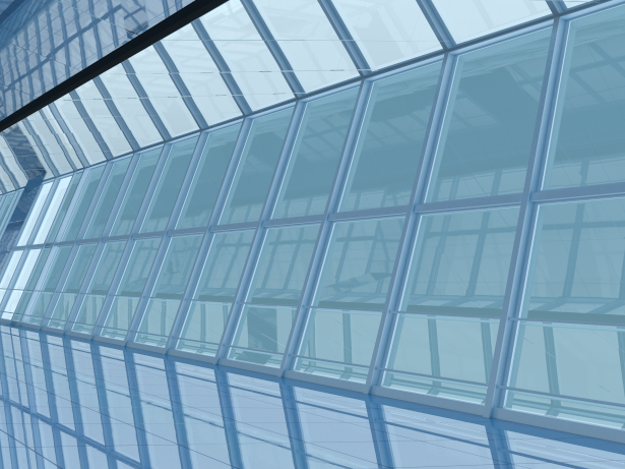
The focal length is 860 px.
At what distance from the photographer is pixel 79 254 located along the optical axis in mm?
39448

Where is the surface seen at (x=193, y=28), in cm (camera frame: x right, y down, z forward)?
(-122, -208, 867)

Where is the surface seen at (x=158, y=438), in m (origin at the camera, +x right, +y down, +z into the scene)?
(-1.07, 1.34, 6.36)

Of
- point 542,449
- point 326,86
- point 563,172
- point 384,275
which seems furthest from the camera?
point 563,172

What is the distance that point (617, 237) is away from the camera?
5621 cm

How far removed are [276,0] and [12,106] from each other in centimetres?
667

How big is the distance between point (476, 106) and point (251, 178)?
17.9m

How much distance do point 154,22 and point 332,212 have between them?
5.51m

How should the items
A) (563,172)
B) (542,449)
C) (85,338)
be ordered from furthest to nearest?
(563,172) → (85,338) → (542,449)

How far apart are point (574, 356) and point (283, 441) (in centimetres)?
4989

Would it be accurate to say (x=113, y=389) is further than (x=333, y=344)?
No

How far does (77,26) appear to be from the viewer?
901 centimetres

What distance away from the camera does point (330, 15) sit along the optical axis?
8.84 meters

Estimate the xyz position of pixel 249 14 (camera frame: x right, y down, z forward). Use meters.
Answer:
(-0.61, -2.14, 8.33)

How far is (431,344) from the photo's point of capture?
47732 mm

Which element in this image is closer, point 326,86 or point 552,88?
point 552,88

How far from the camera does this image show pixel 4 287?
24.7 m

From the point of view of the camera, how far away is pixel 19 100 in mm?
12545

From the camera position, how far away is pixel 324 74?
42.4ft

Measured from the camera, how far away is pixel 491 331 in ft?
166

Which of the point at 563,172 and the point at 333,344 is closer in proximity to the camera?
the point at 333,344

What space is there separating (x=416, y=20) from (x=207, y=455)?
18.5ft

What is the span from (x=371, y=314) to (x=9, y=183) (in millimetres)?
21414
